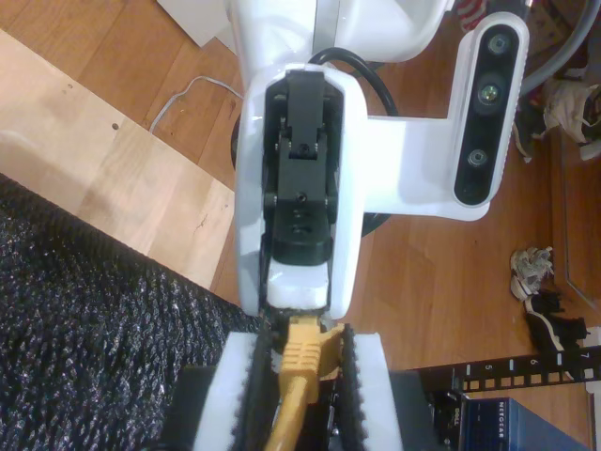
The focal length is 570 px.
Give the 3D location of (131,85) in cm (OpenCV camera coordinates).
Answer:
(-47.5, -37.2, 155.8)

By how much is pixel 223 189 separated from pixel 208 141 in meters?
1.018

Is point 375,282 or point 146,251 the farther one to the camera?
point 375,282

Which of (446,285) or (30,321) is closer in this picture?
(30,321)

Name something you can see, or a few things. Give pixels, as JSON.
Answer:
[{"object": "cable", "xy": [299, 361]}]

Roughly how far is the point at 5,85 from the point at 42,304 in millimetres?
250

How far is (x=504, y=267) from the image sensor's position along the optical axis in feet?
9.394

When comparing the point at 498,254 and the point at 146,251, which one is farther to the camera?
the point at 498,254

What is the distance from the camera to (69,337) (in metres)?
0.467

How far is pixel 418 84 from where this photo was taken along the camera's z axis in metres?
2.650

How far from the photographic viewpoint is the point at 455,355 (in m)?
2.364

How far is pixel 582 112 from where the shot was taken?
3139 millimetres

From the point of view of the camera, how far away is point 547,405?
275.1 centimetres

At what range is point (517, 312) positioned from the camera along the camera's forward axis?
2.852m

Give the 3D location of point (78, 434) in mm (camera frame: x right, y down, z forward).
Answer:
(-182, 168, 459)

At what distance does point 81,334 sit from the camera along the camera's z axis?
47.4cm

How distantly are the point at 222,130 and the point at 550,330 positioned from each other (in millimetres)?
2041

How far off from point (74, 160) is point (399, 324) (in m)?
1.708
